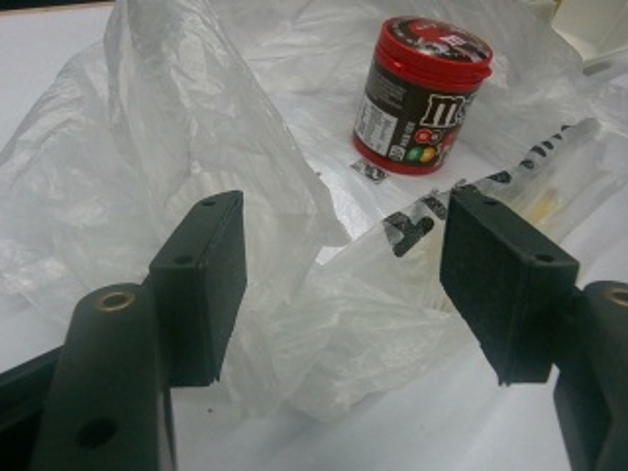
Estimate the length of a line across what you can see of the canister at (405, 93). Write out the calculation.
Actual span ≈ 5.9 cm
Opposite edges: (365, 83), (466, 109)
Apparent span = √((466 − 365)² + (109 − 83)²) = 104 px
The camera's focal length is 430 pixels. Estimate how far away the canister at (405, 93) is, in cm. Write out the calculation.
Depth = focal length × actual span / apparent span = 430 × 5.9 / 104 = 24.4 cm
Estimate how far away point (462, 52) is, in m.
0.227
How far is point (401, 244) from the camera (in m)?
0.151
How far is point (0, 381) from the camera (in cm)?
6.6
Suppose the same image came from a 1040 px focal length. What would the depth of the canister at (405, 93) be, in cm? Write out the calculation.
Depth = focal length × actual span / apparent span = 1040 × 5.9 / 104 = 59.0 cm
